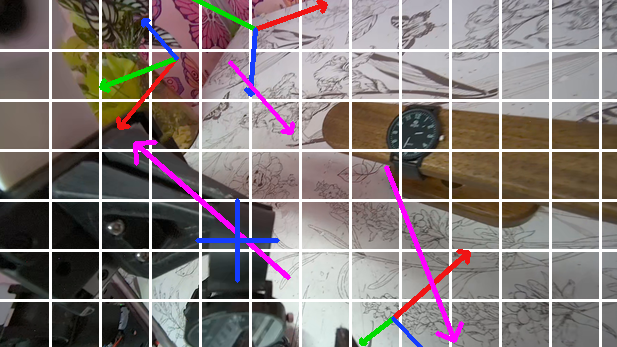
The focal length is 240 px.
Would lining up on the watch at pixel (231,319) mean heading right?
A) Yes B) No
B) No
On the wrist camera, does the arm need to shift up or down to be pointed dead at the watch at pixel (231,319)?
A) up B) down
A) up
